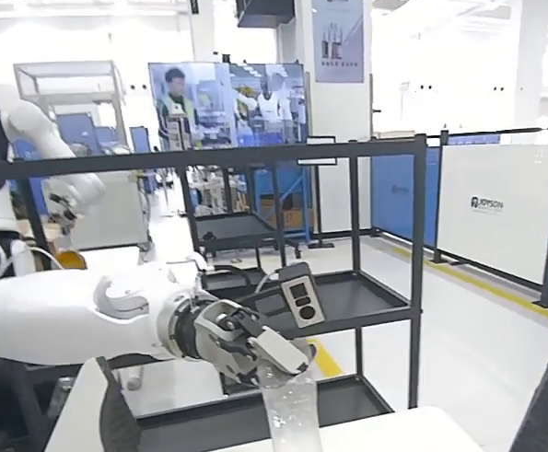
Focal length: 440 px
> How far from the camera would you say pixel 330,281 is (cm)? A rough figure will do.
Approx. 115 centimetres.
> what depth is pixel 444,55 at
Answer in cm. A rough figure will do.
Approx. 577 centimetres.
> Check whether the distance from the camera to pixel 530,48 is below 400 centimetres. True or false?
False.
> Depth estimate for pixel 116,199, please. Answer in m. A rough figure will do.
Approx. 3.21 metres.
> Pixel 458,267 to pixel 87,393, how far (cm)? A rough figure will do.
Approx. 379 centimetres.
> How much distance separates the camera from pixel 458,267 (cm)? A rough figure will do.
Approx. 355 centimetres.
